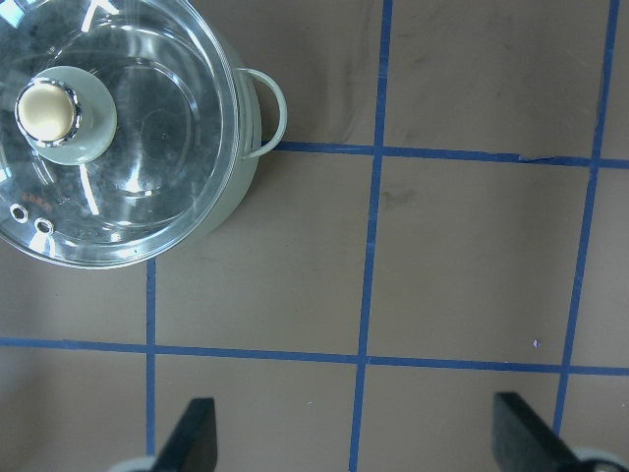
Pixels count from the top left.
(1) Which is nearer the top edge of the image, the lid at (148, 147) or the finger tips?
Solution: the lid at (148, 147)
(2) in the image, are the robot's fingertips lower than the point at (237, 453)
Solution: no
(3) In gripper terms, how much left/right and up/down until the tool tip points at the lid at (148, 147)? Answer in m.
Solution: 0.158 metres left and 0.112 metres up
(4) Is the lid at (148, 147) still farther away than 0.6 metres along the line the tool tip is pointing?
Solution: no
